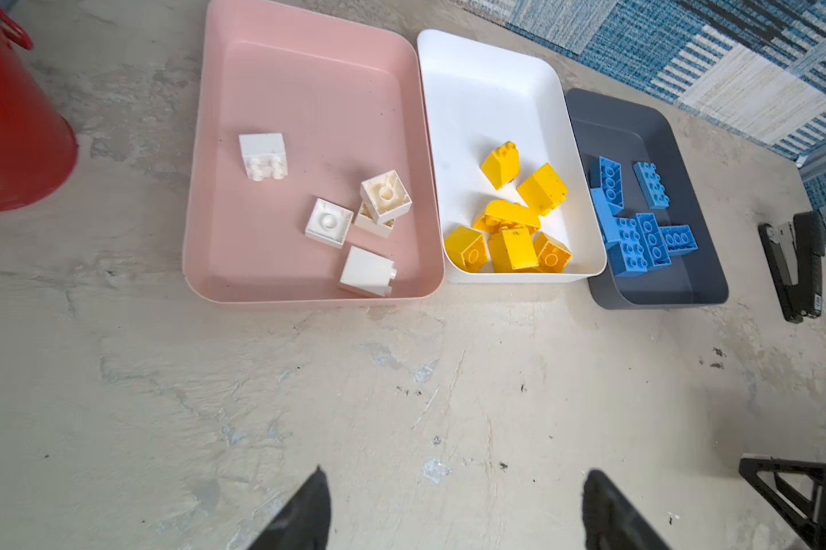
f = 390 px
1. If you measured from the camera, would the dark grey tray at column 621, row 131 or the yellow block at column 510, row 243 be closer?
The yellow block
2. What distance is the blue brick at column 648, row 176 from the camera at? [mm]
527 millimeters
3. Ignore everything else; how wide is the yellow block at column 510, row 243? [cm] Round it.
4 centimeters
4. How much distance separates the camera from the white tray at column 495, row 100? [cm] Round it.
48 centimeters
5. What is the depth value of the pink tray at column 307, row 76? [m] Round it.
0.39 meters
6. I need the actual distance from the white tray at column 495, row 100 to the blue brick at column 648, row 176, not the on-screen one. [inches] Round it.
9 inches
